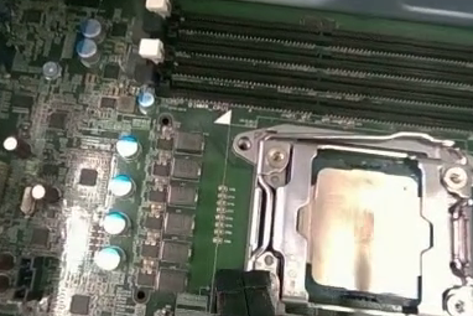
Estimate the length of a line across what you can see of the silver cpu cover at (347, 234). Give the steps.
True span ≈ 8.3 cm
Opposite edges: (250, 228), (471, 242)
Span in pixels = √((471 − 250)² + (242 − 228)²) = 221 px
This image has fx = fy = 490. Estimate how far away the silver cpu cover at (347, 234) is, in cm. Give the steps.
Depth = focal length × true span / span in pixels = 490 × 8.3 / 221 = 18.4 cm
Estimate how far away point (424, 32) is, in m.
0.209
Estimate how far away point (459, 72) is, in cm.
20.4
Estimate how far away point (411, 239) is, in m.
0.179
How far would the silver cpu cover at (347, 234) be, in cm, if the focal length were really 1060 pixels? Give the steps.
Depth = focal length × true span / span in pixels = 1060 × 8.3 / 221 = 39.8 cm
